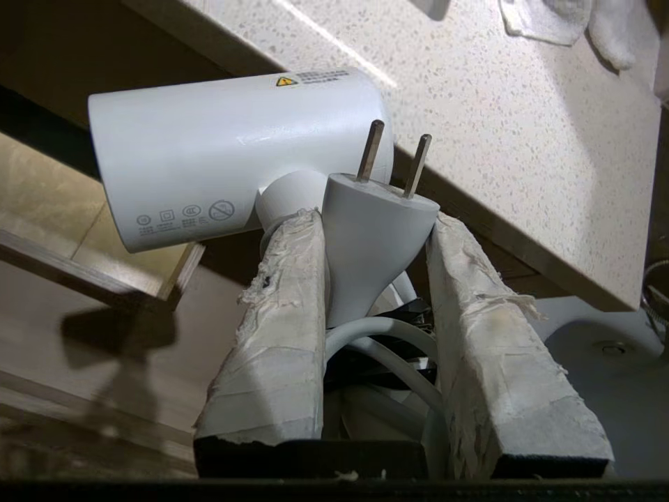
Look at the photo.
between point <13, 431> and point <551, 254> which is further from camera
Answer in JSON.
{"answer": "point <13, 431>"}

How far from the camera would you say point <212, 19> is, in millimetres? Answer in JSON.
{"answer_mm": 236}

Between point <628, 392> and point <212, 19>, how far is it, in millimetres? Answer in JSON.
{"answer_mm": 852}

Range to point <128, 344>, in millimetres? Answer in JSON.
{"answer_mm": 674}

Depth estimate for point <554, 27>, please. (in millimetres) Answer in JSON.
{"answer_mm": 360}

